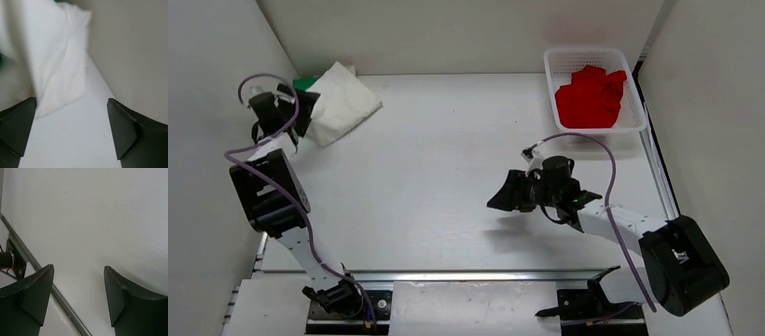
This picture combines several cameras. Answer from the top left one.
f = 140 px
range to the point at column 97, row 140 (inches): 18
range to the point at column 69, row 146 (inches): 14
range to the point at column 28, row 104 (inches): 5
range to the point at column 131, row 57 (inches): 17
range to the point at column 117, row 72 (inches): 19
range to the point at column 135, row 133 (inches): 3
